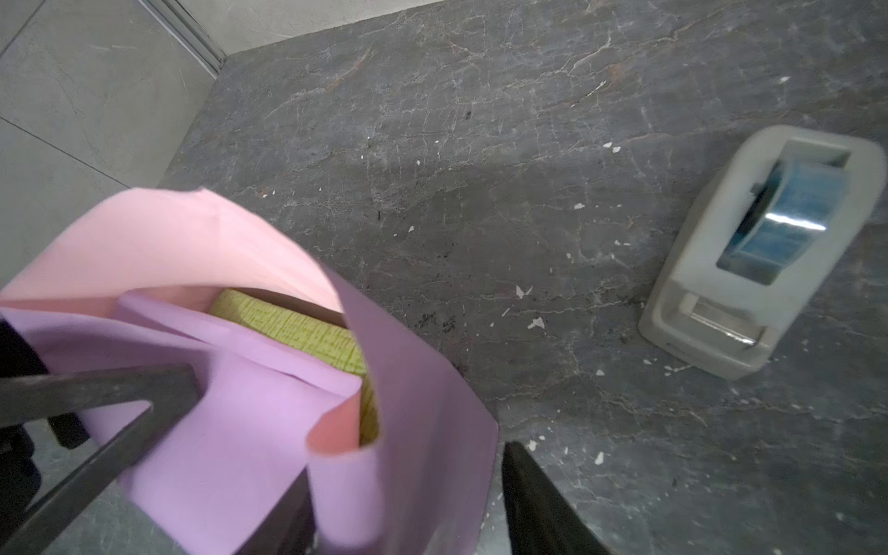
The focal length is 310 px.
Give the vertical distance between the gripper's pointing direction and the translucent grey plastic tape dispenser in the hand-mounted camera view.
1. up 50 millimeters
2. down 50 millimeters
1
How far do I need to slide sideways to line up with the translucent grey plastic tape dispenser?
1. left 161 millimeters
2. right 161 millimeters
2
Would a 40 millimeters advance of the TCP along its approach vector fall short of the translucent grey plastic tape dispenser?
1. No
2. Yes
2
